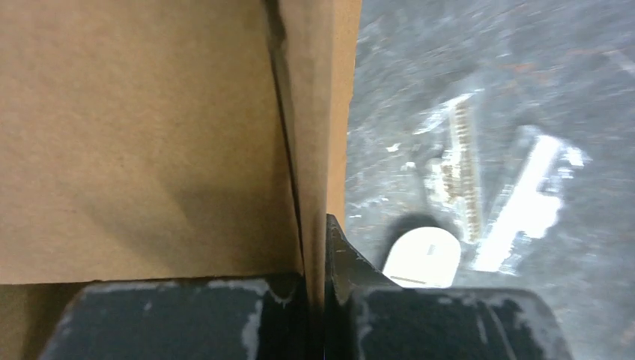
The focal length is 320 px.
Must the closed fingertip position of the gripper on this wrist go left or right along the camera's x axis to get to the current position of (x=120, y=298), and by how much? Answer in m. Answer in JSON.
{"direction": "left", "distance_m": 0.019}

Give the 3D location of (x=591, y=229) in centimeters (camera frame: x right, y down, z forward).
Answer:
(29.1, 5.2, 34.7)

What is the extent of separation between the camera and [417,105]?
300mm

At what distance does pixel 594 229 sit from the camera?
347 mm

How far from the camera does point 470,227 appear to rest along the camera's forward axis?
0.340 m

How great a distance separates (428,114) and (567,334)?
0.327 m

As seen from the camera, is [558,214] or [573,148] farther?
[558,214]

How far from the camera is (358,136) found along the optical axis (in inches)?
12.02

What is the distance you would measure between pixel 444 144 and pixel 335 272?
0.861 ft

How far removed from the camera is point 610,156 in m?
0.324

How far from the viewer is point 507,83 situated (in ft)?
0.978

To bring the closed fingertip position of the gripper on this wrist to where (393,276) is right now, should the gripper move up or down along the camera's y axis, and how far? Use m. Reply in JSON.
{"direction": "down", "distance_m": 0.079}

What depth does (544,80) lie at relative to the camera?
0.980 feet

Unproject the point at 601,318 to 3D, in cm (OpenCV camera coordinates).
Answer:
(33.3, 16.4, 38.3)

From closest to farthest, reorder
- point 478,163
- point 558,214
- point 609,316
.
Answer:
point 478,163 < point 558,214 < point 609,316

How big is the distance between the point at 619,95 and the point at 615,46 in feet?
0.151

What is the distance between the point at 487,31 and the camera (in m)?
0.284

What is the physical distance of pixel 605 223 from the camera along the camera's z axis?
0.346 metres

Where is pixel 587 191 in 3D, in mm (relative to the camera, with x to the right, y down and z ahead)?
(276, 11, 334)

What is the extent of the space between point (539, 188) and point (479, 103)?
4.47 inches

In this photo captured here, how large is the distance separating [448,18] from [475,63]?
4.7cm

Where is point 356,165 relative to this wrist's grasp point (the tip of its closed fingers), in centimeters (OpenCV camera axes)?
(3.4, -3.4, 16.5)

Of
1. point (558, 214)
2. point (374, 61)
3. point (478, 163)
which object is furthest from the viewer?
point (558, 214)

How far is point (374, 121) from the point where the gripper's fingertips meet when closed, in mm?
178

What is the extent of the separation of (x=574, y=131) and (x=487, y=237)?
0.436 ft

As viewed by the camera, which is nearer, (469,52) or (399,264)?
(469,52)

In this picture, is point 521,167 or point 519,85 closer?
point 519,85
